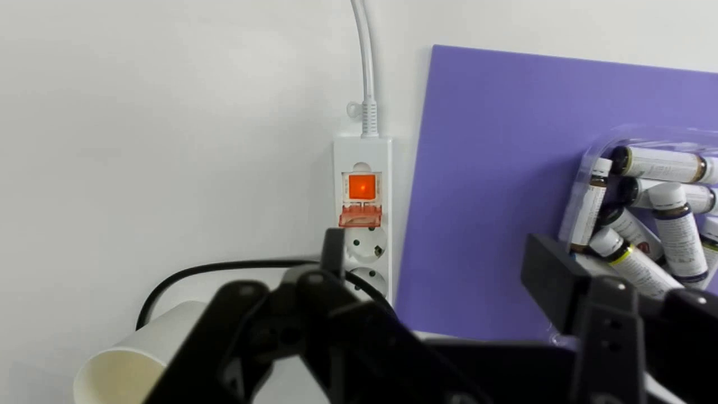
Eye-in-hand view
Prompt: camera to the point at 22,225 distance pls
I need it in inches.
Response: 16.1

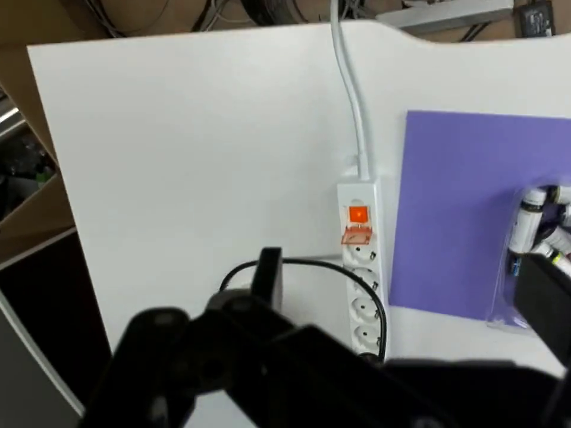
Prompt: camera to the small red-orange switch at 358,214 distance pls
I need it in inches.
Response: 19.9

